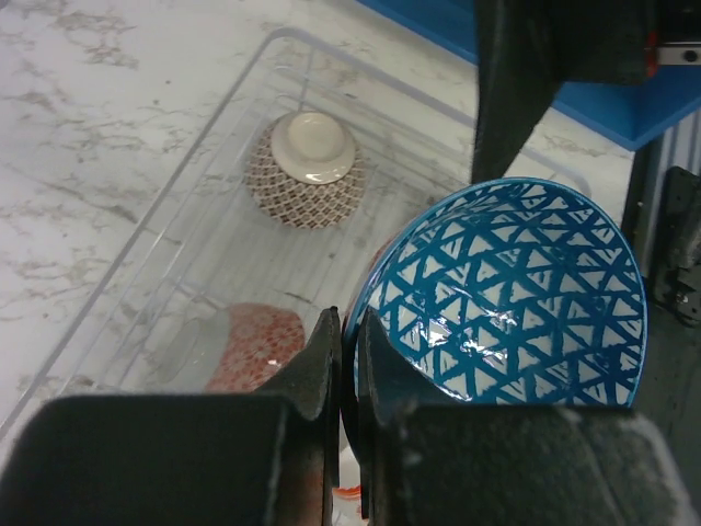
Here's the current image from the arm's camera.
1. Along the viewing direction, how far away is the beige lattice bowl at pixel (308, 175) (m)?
0.361
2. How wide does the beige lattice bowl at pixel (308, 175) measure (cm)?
10.4
